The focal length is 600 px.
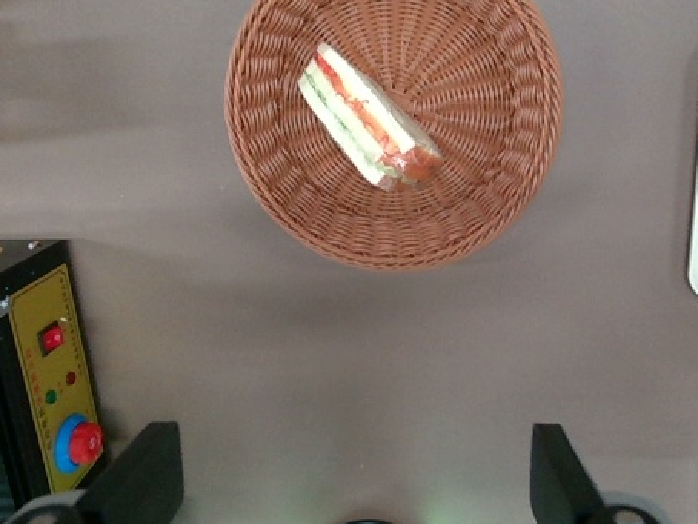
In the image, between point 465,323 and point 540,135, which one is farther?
point 465,323

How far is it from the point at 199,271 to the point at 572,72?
425 mm

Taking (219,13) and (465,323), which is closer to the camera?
(219,13)

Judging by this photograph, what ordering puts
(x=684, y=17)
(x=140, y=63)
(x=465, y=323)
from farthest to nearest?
(x=465, y=323), (x=140, y=63), (x=684, y=17)

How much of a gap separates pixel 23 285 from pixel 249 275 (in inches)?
8.08

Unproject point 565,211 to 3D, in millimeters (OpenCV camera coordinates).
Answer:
(216, -51, 577)

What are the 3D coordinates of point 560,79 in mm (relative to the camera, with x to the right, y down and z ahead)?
(179, -155, 485)

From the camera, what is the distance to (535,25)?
0.473 m

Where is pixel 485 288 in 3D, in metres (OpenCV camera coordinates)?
(0.143, 0.027, 0.615)

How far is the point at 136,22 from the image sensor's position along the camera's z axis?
0.568 m

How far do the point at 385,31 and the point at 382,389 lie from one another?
1.235ft

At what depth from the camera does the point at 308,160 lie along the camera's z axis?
0.580m

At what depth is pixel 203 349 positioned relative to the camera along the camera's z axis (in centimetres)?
67.7

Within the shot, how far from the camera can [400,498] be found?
715 mm

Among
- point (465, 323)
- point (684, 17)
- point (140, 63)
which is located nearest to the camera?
point (684, 17)

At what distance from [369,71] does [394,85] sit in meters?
0.026

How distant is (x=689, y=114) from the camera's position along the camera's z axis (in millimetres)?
532

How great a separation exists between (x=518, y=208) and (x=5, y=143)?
510 mm

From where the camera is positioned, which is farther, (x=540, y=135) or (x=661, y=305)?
(x=661, y=305)

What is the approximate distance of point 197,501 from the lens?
2.459 ft

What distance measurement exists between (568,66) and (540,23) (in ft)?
0.256

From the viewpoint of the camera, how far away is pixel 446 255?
21.53 inches

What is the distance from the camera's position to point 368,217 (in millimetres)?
587
